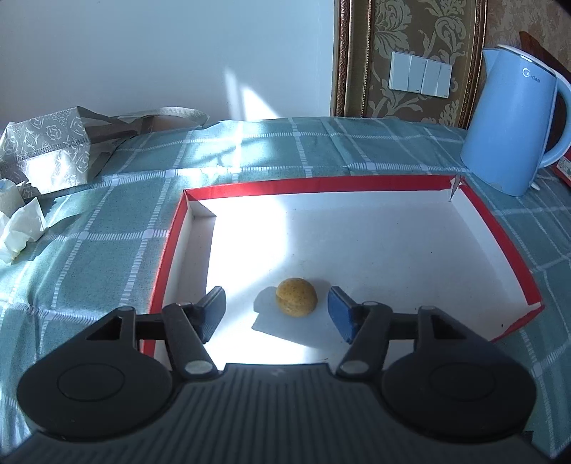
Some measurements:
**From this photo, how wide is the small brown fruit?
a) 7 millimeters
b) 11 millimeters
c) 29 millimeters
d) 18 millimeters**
c)

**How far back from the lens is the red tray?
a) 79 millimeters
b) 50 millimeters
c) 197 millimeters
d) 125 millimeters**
c)

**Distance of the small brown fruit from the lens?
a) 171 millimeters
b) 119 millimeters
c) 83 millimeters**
a)

